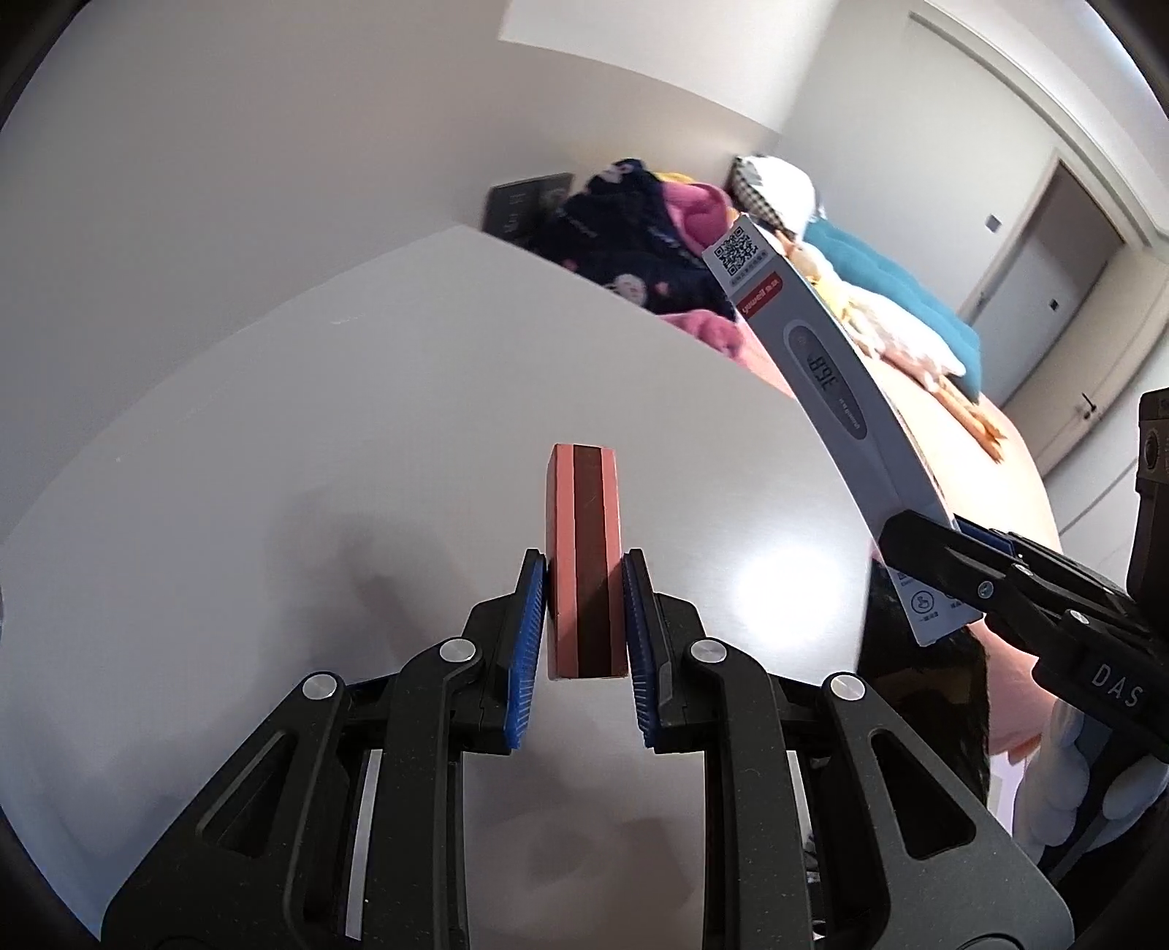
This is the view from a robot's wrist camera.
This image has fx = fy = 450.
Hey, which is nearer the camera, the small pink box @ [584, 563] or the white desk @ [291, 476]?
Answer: The small pink box.
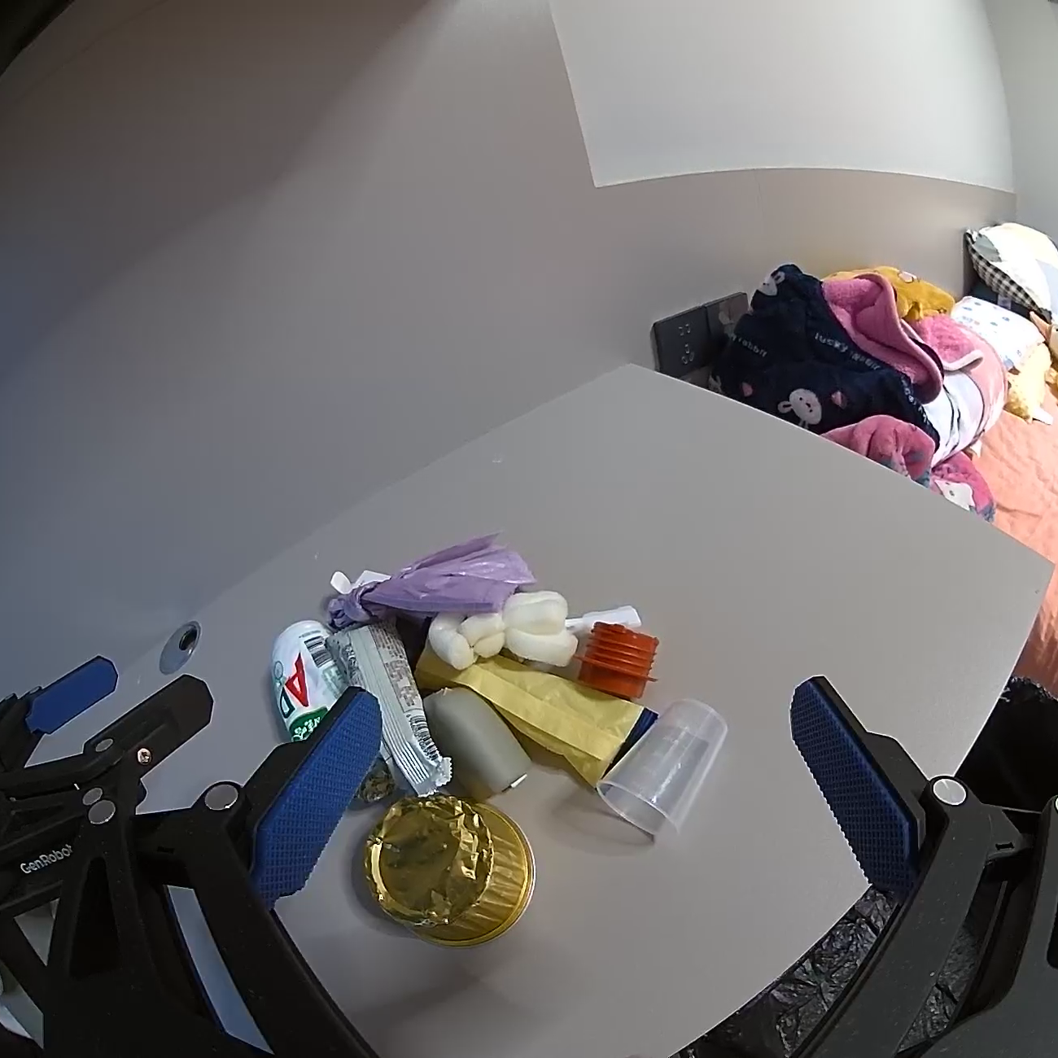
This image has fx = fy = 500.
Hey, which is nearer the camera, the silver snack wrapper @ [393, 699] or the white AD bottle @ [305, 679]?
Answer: The silver snack wrapper.
